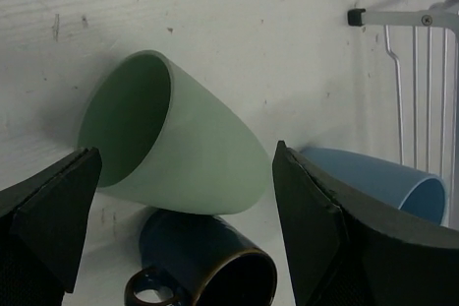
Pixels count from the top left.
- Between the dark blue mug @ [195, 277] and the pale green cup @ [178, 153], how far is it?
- 3.0 in.
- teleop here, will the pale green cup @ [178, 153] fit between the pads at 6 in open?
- Yes.
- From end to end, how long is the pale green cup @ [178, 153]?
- 4.5 in.
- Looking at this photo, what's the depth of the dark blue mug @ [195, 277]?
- 8.1 in.
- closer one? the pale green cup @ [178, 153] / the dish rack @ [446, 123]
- The pale green cup.
